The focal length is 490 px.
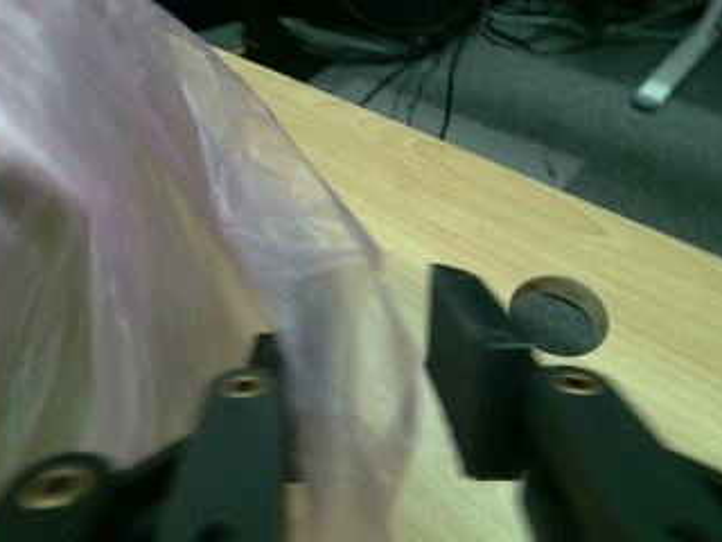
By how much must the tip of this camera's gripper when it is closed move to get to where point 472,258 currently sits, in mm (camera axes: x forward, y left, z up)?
(176, -61, 14)

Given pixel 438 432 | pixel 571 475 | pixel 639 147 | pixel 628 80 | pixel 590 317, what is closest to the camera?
pixel 571 475

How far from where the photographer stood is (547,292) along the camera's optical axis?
275 mm

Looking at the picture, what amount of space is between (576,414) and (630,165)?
1348mm

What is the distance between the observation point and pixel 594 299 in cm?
26.8

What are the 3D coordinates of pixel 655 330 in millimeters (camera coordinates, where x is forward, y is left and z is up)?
(255, -149, -30)

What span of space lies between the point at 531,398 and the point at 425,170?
0.909 feet

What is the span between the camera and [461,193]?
31.9 cm

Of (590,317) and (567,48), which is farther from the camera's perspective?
(567,48)

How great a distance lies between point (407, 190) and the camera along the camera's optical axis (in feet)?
1.059

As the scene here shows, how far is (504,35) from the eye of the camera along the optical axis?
1.602 meters

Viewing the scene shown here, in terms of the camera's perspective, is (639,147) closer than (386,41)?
Yes

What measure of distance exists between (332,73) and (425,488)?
59.76 inches

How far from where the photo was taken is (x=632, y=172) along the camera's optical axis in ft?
3.968

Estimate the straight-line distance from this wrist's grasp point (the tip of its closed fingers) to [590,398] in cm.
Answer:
5.4

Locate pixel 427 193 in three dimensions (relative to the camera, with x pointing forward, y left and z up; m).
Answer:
(0.321, -0.043, 0.051)

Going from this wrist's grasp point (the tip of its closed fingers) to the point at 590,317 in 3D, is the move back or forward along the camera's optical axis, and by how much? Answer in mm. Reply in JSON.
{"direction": "forward", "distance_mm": 152}

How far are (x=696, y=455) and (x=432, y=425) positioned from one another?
11.3 centimetres

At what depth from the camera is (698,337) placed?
25.1 centimetres

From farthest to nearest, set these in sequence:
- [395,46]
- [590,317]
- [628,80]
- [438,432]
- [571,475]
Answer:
[395,46] > [628,80] > [590,317] > [438,432] > [571,475]

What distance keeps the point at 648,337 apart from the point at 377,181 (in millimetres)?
180

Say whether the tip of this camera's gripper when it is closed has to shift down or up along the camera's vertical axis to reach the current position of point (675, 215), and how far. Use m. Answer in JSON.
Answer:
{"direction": "up", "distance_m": 0.131}

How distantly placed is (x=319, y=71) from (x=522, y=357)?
5.313ft

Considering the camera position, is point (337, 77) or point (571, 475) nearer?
point (571, 475)

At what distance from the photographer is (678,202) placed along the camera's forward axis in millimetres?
1147

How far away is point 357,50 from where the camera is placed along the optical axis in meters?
1.572

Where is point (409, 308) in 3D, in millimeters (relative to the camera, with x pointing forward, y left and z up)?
(270, -26, -20)
